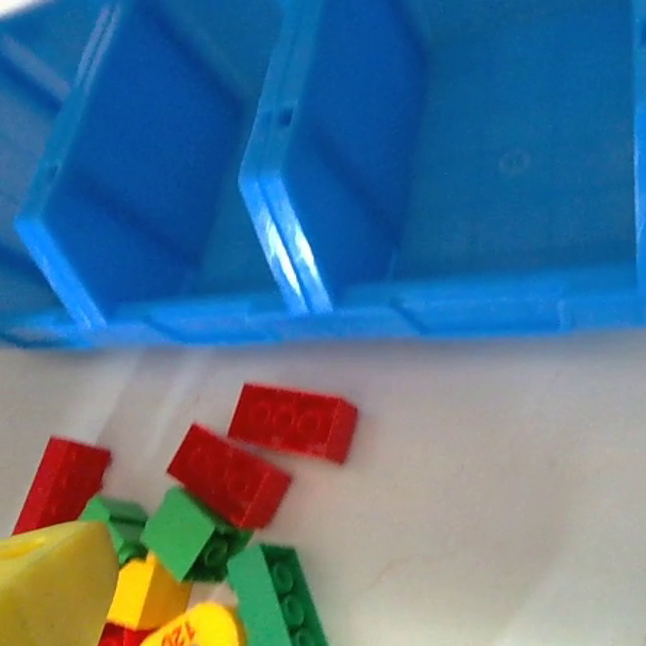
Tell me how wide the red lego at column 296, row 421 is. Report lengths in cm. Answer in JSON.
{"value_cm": 3.1}
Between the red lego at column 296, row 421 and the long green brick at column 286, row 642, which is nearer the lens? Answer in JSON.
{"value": "long green brick"}
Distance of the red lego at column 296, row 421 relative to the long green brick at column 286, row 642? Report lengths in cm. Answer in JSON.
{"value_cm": 10.1}
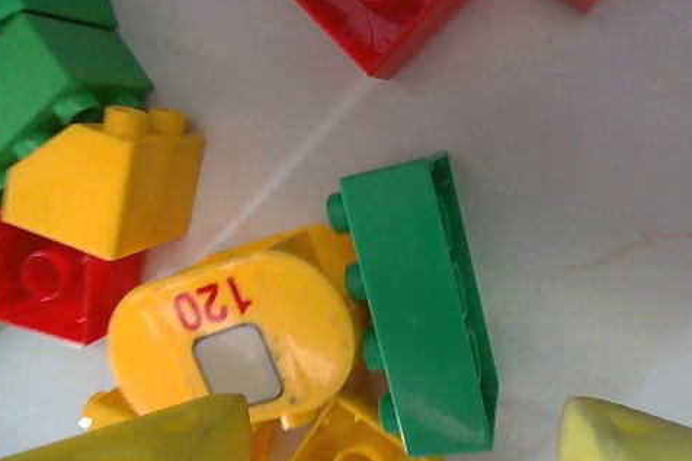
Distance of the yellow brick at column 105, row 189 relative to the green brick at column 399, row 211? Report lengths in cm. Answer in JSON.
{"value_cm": 6.9}
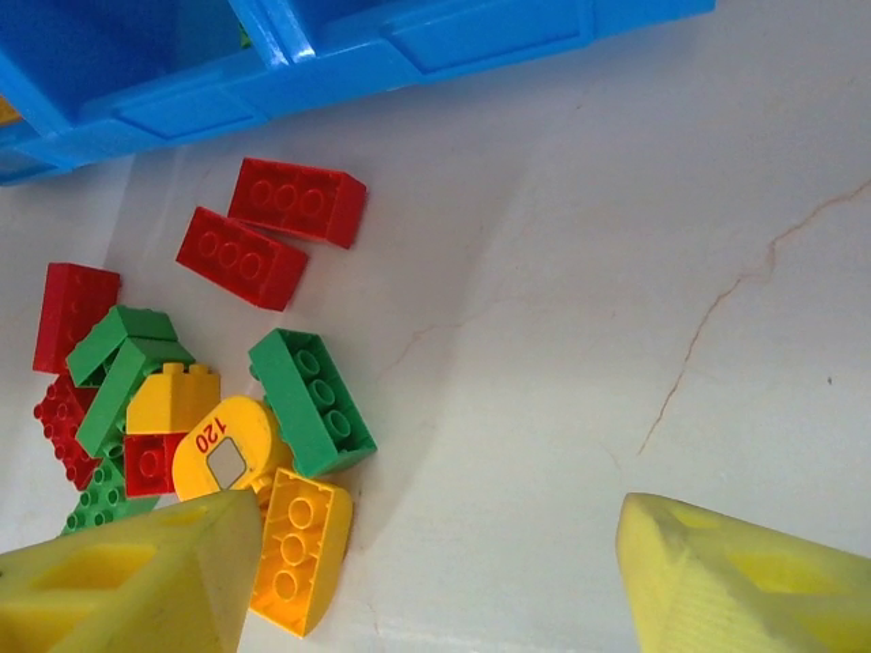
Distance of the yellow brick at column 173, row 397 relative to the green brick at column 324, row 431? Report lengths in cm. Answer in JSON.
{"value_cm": 9.1}
